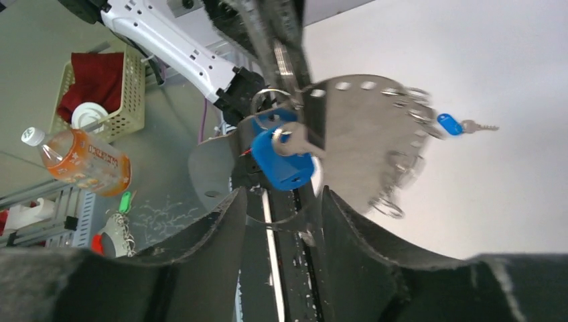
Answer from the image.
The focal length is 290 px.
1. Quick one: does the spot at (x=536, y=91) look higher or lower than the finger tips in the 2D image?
Higher
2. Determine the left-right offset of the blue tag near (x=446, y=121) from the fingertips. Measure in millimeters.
Right: 273 mm
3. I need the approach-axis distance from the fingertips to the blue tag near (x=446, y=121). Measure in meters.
0.277 m
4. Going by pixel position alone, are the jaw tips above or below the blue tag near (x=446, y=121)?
Below
